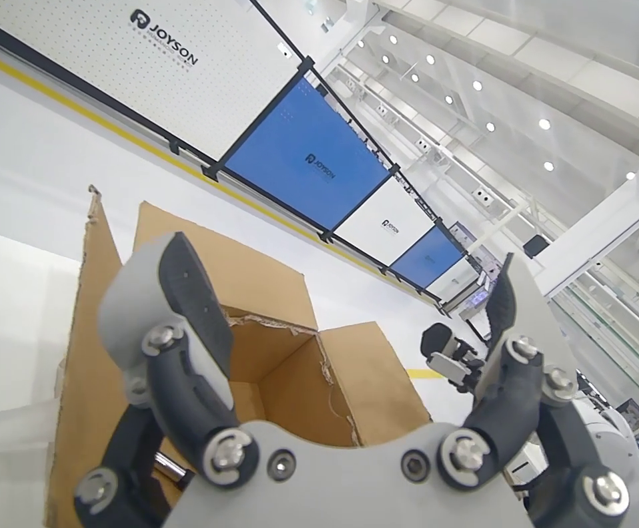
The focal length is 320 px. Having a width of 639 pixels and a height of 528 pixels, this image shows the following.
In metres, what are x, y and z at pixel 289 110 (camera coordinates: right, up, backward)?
(-0.235, 1.202, -2.435)

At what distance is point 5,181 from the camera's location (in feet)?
4.110

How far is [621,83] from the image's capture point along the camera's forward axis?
5417 mm

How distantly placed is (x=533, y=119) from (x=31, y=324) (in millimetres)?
9595

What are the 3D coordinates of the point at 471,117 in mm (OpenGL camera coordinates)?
(4156, 4018, -8129)

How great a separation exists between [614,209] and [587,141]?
7.180 ft

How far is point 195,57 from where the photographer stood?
196.5cm

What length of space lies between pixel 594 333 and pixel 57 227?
10.116 metres

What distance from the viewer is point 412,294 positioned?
5.292 metres

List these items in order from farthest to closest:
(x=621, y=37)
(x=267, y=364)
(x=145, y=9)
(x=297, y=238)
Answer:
1. (x=621, y=37)
2. (x=297, y=238)
3. (x=145, y=9)
4. (x=267, y=364)

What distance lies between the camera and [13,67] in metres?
1.656

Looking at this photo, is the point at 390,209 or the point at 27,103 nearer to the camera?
the point at 27,103

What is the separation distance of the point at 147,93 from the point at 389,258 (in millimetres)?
3447

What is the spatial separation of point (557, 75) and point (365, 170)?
6.447 m

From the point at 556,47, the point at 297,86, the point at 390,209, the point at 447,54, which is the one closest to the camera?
the point at 297,86

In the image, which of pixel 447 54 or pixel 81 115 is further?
pixel 447 54

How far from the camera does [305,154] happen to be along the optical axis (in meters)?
2.784

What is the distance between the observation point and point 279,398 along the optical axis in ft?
1.847

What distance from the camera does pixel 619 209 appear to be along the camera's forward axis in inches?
209.40

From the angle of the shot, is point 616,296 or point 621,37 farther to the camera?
point 616,296

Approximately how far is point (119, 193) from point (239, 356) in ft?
5.172

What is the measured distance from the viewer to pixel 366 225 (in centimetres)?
382.4

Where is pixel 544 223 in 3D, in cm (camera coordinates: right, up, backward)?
(543.3, 96.4, -713.1)
